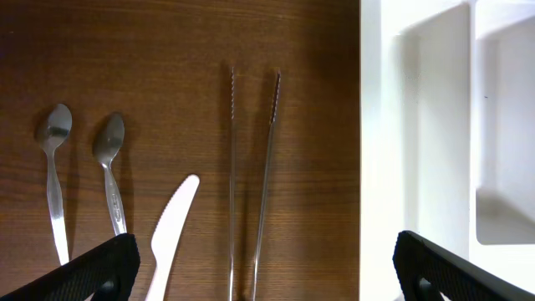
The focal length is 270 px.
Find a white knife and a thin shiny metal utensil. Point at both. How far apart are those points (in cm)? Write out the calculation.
White knife: at (165, 237), depth ≈ 23.7 cm
Thin shiny metal utensil: at (277, 84), depth ≈ 24.8 cm
Gap in the image plane ≈ 16.8 cm
Depth gap = 24.8 − 23.7 = 1.1 cm
Total distance = √(gap in the image plane² + depth gap²) = √(16.8² + 1.1²) = 16.8 cm
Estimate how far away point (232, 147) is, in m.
0.244
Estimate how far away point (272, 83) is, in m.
0.248
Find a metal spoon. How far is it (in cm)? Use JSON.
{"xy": [106, 145], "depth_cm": 23.3}
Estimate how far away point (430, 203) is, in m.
0.244
